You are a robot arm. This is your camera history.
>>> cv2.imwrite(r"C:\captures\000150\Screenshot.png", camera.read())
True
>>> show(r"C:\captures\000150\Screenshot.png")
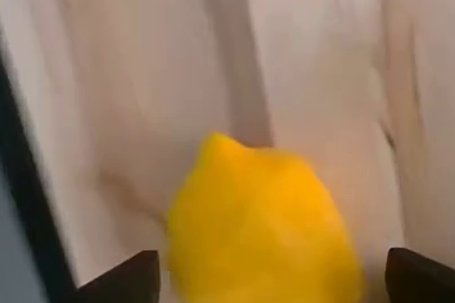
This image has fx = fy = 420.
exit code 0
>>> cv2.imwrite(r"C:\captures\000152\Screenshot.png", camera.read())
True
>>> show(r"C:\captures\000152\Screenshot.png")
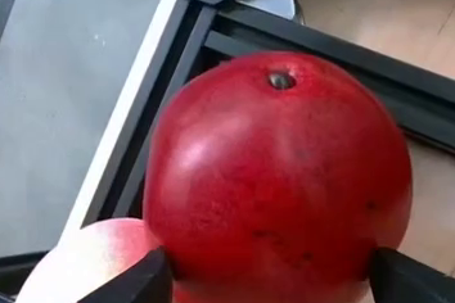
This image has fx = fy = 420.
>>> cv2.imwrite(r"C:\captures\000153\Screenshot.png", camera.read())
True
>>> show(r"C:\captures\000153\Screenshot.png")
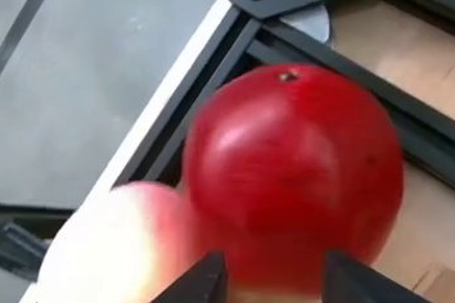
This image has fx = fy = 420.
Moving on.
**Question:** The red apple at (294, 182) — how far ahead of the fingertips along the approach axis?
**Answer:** 2.0 cm

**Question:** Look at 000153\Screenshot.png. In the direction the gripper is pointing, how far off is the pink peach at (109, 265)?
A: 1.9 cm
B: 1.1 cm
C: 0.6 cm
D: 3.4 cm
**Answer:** D

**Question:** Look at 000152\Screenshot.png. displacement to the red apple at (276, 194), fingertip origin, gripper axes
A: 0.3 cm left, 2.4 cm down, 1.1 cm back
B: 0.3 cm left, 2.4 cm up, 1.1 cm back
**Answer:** B

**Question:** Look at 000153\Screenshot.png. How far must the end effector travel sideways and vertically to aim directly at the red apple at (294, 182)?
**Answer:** 0.5 cm right, 1.6 cm up

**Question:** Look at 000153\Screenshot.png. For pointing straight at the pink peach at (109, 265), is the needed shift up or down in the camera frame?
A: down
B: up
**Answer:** A

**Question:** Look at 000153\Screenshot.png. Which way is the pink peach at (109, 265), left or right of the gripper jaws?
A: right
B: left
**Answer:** B

